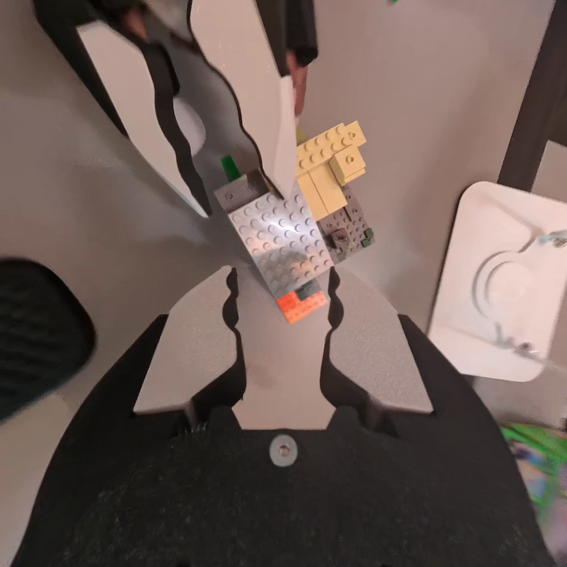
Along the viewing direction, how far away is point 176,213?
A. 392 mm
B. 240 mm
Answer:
B
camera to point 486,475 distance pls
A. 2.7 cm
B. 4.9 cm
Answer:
B
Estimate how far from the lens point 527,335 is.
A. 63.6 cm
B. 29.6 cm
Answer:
B
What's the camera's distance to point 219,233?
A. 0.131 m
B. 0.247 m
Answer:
B
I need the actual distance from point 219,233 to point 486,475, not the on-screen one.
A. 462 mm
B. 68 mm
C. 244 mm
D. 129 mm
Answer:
C
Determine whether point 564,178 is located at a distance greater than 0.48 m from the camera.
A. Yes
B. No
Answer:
B
